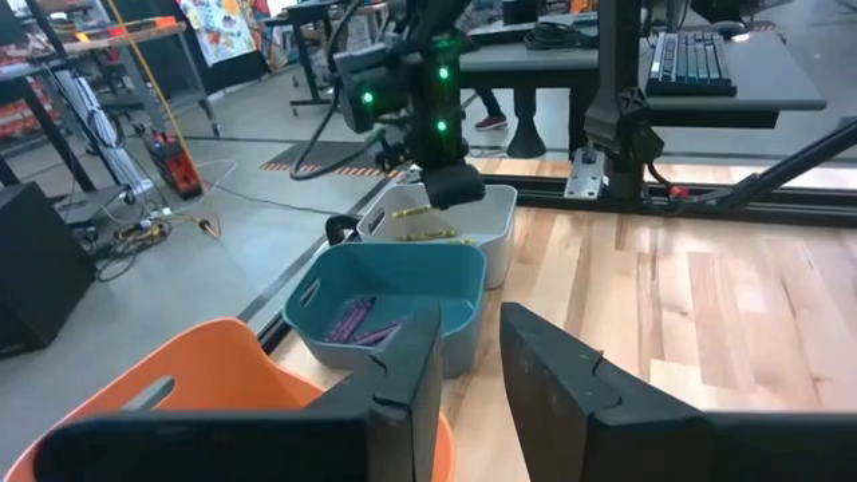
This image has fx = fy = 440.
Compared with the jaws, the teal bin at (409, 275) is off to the left.
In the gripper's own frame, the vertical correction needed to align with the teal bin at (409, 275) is 6.4 inches down.
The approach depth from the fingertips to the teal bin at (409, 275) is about 15.5 inches.
